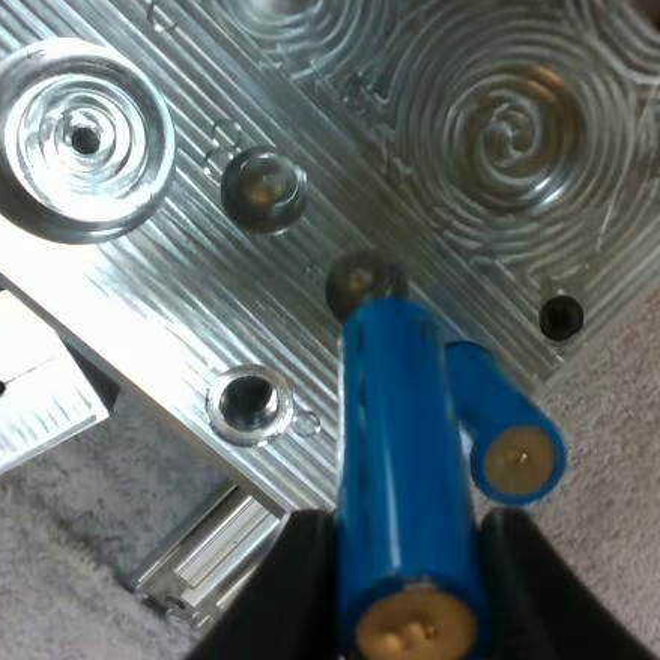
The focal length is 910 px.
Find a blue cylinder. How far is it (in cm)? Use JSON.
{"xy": [409, 551], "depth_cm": 9.1}
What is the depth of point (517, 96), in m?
0.194
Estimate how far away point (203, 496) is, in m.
0.263
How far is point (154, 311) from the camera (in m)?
0.193
